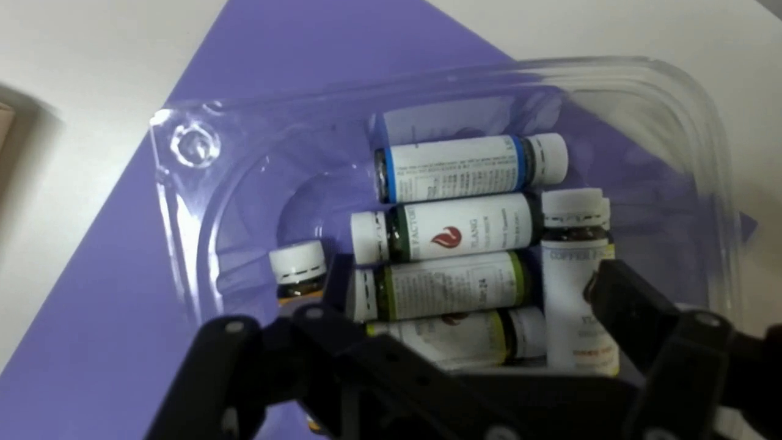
The blue-banded bottle near (458, 170) length?
~0.080 m
What's the actual width across the blue-banded bottle near (458, 170)?
~0.024 m
